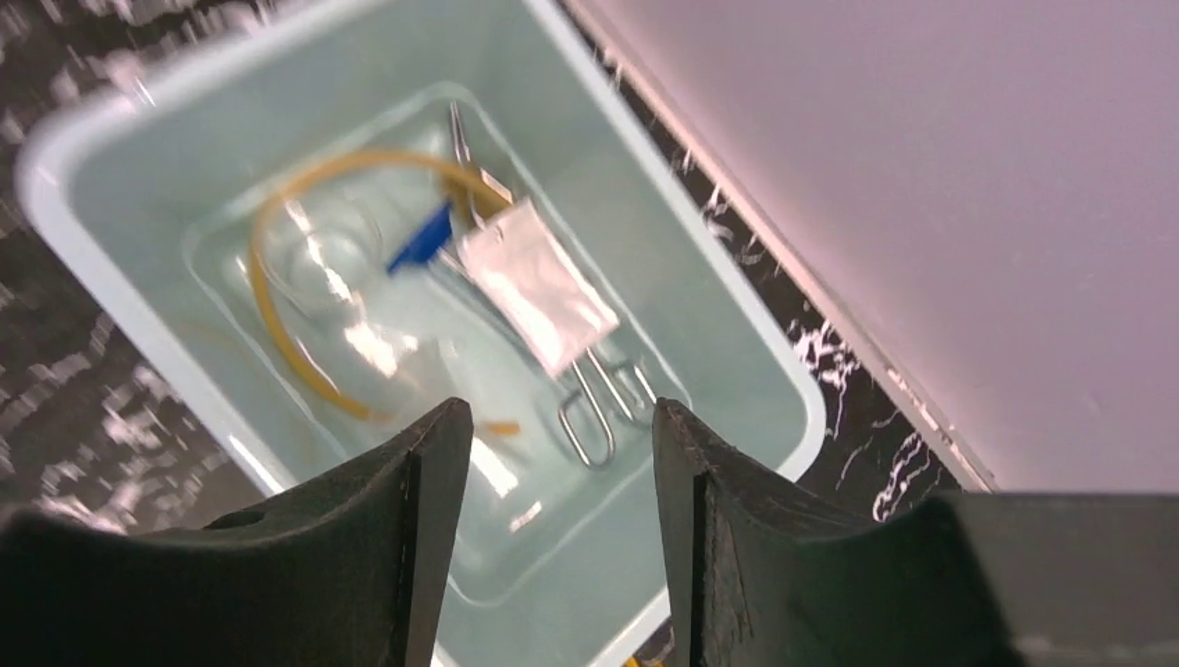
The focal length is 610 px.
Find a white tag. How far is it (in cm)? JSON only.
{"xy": [517, 263], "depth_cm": 36.6}
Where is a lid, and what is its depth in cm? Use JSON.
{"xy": [934, 138], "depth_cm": 34.4}
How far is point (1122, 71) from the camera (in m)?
0.26
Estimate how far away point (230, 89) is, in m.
0.23
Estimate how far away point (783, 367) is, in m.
0.29
